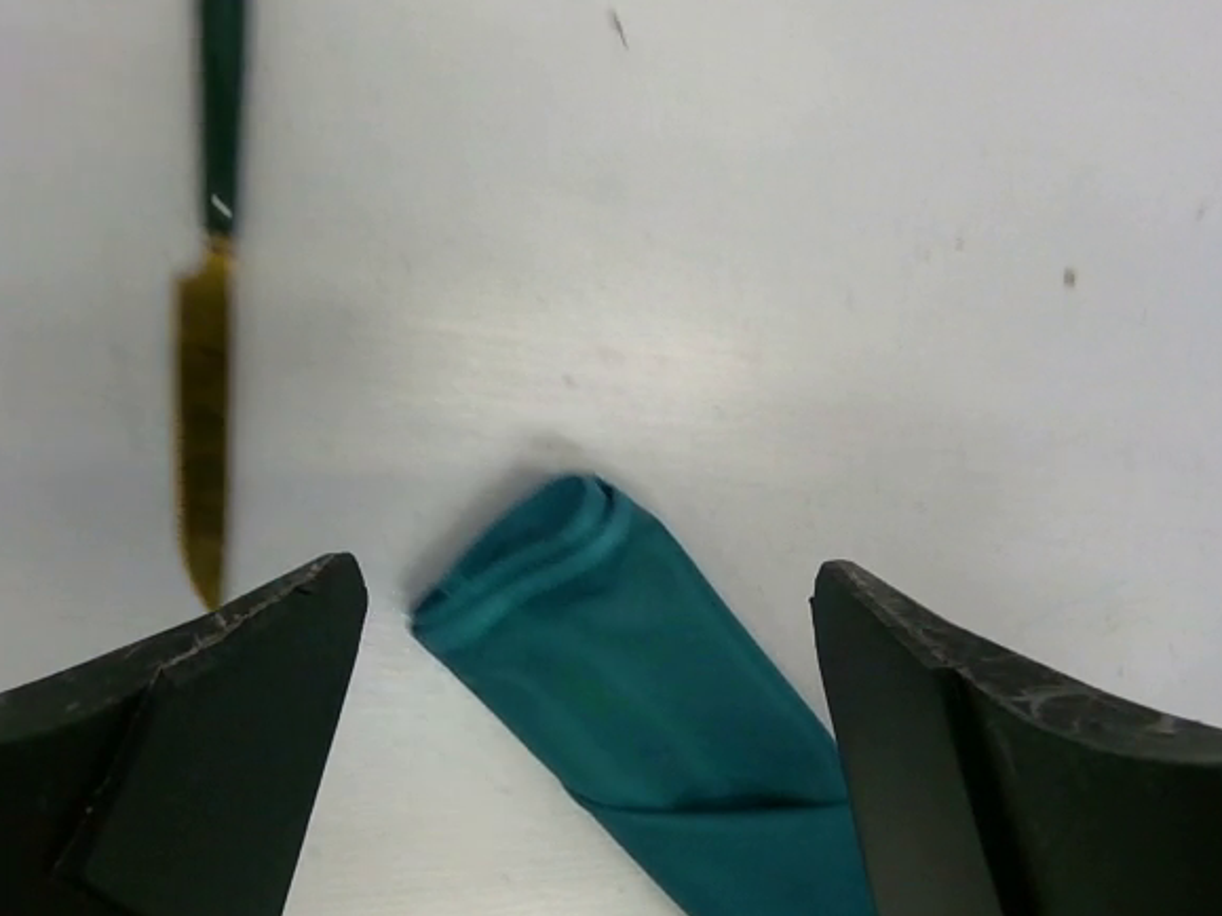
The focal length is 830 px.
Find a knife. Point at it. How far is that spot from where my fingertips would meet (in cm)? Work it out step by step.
Where the fingertips would meet: pixel (583, 578), depth ≈ 14.9 cm
Knife: pixel (199, 292), depth ≈ 24.3 cm
Forward = object depth - fingertip depth = 24.3 - 14.9 = 9.4 cm
Right of the fingertips ≈ -11.7 cm
Down from the fingertips ≈ -7.4 cm
Straight-line distance = √(forward² + right² + down²) = √(9.4² + (-11.7)² + (-7.4)²) = 16.7 cm
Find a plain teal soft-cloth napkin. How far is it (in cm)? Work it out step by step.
Pixel: (575, 619)
Edge pixels: (603, 824), (769, 662)
Size in pixels = √((769 - 603)² + (824 - 662)²) = 232 px
Actual size ≈ 8.3 cm
Distance = focal length · actual size / size in pixels = 830 · 8.3 / 232 = 29.7 cm
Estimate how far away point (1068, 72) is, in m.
0.316
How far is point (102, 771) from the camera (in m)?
0.076
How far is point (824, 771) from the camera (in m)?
0.311
